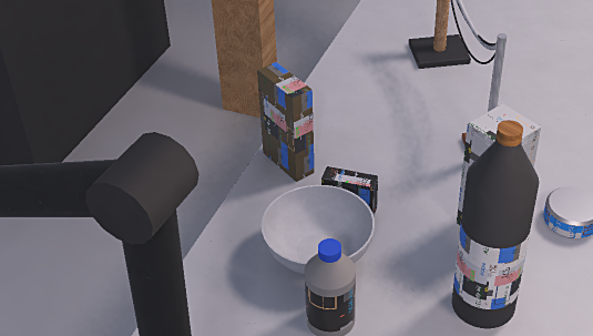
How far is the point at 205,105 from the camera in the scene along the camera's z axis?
8.785 feet

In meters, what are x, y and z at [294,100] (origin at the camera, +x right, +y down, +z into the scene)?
(-0.003, -0.100, 1.323)

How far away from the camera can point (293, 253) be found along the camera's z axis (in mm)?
1306

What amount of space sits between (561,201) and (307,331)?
436mm

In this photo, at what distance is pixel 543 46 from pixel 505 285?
71.5 centimetres

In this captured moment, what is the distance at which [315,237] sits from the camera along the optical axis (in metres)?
1.329

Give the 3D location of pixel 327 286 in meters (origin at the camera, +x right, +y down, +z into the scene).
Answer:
(0.039, 0.150, 1.127)

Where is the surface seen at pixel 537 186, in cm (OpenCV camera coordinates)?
(28.9, 2.3, 105.7)

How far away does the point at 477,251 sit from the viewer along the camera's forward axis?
1109 mm

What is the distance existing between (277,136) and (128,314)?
2.793 feet

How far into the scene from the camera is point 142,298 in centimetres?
77.4

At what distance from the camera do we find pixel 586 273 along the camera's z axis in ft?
4.137

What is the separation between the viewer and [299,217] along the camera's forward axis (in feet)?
4.400

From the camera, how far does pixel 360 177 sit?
1330 millimetres

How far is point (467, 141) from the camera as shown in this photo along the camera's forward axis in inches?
48.74

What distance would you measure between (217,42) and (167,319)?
5.832 ft
